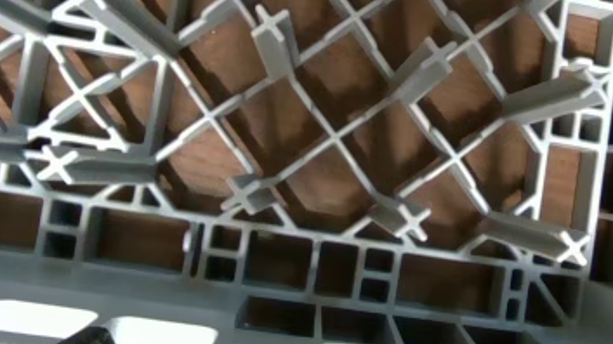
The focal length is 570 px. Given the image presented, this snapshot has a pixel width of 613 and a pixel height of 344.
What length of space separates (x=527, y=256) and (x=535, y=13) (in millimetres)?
113

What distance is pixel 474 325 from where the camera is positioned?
0.818 feet

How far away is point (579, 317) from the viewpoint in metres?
0.248

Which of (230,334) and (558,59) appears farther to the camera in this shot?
(558,59)

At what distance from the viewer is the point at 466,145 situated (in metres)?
0.252

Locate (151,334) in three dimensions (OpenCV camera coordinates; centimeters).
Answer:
(-5.0, 5.3, 19.6)

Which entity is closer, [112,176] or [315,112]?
[112,176]

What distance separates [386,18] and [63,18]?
0.464 feet

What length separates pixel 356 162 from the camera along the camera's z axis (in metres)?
0.260

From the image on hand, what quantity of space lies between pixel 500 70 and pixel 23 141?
21.4 centimetres

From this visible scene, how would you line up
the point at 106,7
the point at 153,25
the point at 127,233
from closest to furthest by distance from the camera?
the point at 106,7 < the point at 153,25 < the point at 127,233

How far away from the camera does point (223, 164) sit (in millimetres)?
266

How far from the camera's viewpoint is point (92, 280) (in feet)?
0.783

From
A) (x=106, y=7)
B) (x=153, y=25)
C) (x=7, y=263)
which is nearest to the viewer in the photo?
(x=106, y=7)

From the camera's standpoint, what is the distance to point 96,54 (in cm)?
26.4

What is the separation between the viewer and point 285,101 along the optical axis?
0.264 meters

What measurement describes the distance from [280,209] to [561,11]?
0.159 meters

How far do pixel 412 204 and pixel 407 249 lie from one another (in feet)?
0.089

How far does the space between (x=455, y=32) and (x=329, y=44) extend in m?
0.059

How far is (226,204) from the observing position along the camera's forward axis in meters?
0.260

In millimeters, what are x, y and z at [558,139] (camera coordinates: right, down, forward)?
(118, -15, 251)

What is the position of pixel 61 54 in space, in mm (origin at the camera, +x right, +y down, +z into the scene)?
(-104, -51, 256)

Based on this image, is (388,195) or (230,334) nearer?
(230,334)
